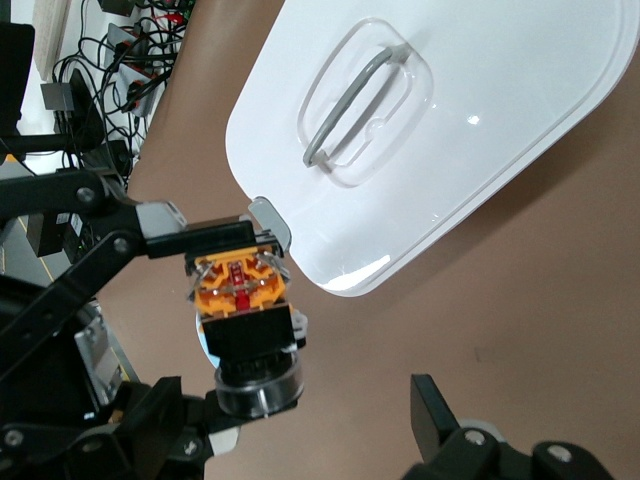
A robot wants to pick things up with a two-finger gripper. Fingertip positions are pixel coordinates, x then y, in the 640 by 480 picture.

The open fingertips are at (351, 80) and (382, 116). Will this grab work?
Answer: Yes

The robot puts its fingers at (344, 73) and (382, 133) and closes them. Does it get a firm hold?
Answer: Yes

